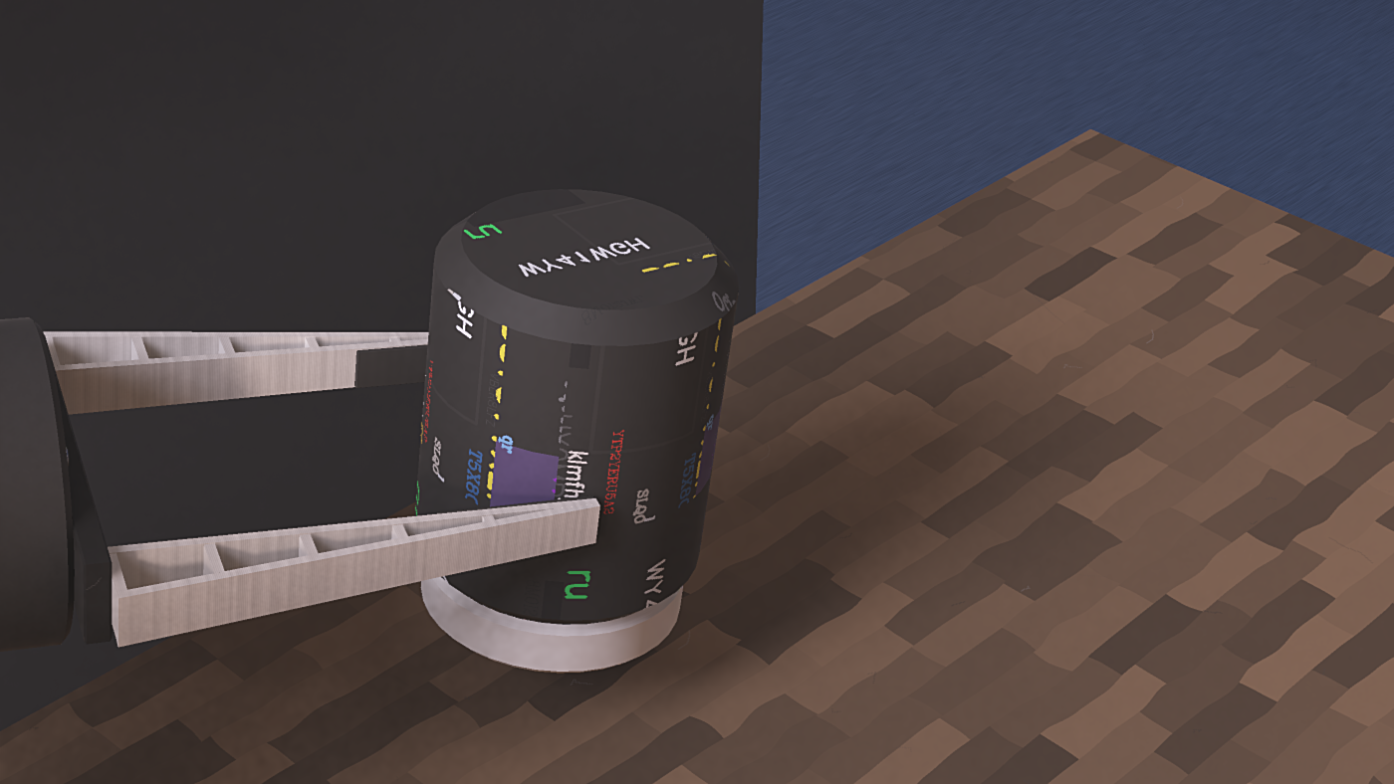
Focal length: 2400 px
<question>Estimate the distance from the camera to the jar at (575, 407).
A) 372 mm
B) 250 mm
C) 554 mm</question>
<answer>C</answer>
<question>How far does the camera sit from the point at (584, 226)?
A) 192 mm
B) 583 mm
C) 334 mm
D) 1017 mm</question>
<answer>B</answer>
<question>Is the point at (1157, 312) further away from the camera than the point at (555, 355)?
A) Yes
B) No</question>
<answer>A</answer>
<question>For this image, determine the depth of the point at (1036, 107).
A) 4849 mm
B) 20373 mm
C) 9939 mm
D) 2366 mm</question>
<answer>D</answer>
